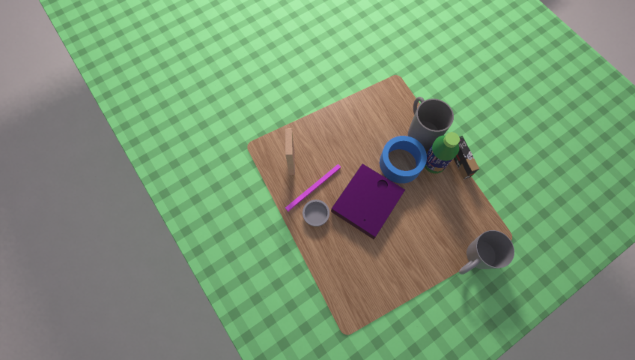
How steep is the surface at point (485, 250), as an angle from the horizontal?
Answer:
0°.
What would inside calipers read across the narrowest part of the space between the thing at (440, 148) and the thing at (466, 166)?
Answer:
20 mm.
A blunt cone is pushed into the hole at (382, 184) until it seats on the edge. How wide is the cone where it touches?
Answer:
24 mm.
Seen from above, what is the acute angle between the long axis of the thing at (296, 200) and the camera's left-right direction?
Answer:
41°.
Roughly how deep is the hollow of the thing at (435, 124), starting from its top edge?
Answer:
94 mm.
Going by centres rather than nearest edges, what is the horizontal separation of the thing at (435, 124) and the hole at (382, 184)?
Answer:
181 mm.
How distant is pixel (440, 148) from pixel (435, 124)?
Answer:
144 mm.
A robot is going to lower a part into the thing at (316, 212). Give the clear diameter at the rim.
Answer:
52 mm.
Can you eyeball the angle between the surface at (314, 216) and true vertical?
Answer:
90°.
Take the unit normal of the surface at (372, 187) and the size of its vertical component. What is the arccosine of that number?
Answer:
0°.
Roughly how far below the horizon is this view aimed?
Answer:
70°.
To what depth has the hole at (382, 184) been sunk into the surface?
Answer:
8 mm.
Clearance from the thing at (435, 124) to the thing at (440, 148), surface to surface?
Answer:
7 mm.
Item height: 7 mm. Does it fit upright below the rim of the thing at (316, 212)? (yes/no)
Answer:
Yes.
